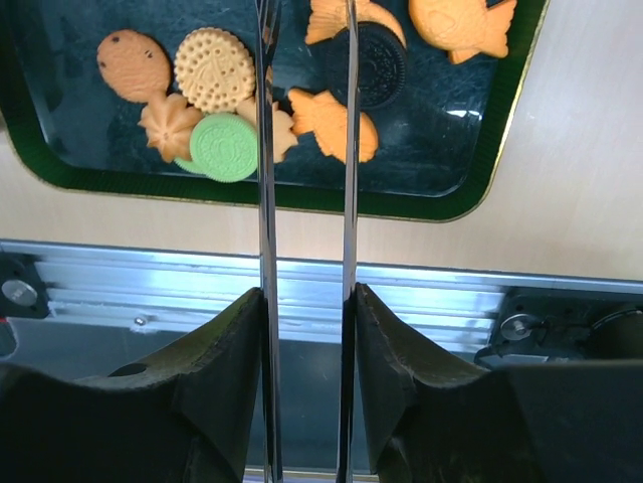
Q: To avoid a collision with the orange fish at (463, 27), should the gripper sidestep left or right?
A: Left.
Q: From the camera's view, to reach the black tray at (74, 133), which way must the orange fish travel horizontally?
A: Left.
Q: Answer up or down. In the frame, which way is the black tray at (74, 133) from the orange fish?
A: Down.
